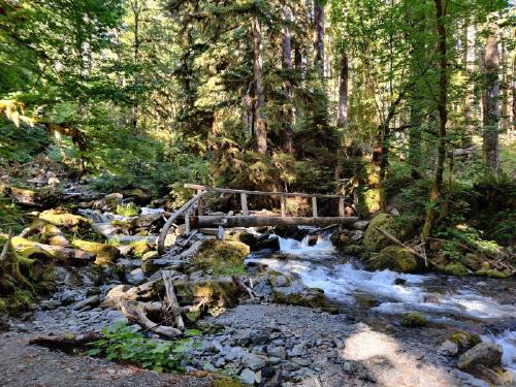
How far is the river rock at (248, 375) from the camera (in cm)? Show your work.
Endpoints: (247, 368), (247, 384)
Physical size ≈ 18.9 cm
Size in the image = 384 - 368 = 16 px
Focal length ≈ 360 px
Depth = focal length × physical size / size in the image = 360 × 18.9 / 16 = 425.2 cm
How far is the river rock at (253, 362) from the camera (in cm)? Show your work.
Endpoints: (242, 361), (267, 361)
Physical size ≈ 32.0 cm
Size in the image = 267 - 242 = 25 px
Depth = focal length × physical size / size in the image = 360 × 32.0 / 25 = 460.8 cm
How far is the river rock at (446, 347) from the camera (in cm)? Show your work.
Endpoints: (437, 348), (459, 348)
Physical size ≈ 31.4 cm
Size in the image = 459 - 437 = 22 px
Depth = focal length × physical size / size in the image = 360 × 31.4 / 22 = 513.8 cm
